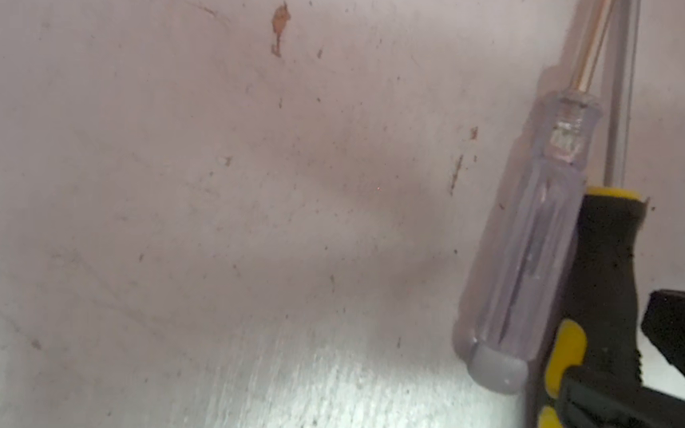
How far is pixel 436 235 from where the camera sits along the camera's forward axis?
0.458ft

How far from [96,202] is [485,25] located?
10.1 cm

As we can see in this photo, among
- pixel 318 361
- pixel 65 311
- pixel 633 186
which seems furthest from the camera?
pixel 633 186

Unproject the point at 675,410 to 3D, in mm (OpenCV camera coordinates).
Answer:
(66, 36, 107)

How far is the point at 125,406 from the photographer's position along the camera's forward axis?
12.0cm

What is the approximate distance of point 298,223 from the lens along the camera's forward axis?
12.7 cm

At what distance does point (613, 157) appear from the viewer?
0.511ft

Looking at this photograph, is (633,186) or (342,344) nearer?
(342,344)

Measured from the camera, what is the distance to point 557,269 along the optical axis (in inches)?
5.59

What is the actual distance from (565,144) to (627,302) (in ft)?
0.138

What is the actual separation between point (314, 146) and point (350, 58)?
0.070ft

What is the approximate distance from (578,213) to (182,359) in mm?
107

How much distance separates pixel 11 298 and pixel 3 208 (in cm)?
1.7

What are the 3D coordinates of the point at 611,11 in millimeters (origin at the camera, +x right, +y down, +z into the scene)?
(78, -55, 149)

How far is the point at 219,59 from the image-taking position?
11.5 cm

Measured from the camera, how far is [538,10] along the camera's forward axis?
0.141 m

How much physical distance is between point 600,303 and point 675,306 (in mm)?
21

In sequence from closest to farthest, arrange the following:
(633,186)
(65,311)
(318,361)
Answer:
1. (65,311)
2. (318,361)
3. (633,186)

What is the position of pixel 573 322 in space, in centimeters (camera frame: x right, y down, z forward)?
(6.2, 2.7, 14.4)

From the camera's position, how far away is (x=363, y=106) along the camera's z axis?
12.8 centimetres

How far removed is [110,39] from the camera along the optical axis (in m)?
0.108

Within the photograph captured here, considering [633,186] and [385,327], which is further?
[633,186]
